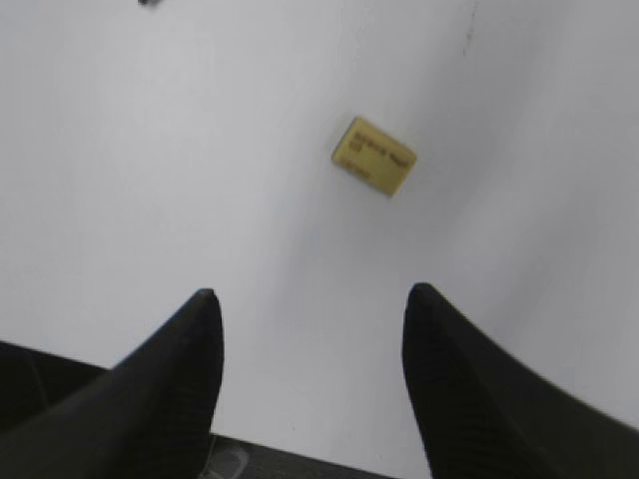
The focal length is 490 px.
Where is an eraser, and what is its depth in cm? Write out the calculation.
Location: (373, 156)
Edge pixels: (343, 137), (405, 177)
Apparent span = √((405 - 343)² + (177 - 137)²) = 74 px
Real span ≈ 3.3 cm
Distance from the camera = focal length · real span / apparent span = 490 · 3.3 / 74 = 21.9 cm
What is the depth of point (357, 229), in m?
0.23
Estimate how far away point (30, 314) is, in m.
0.25
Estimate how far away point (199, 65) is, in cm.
20.6
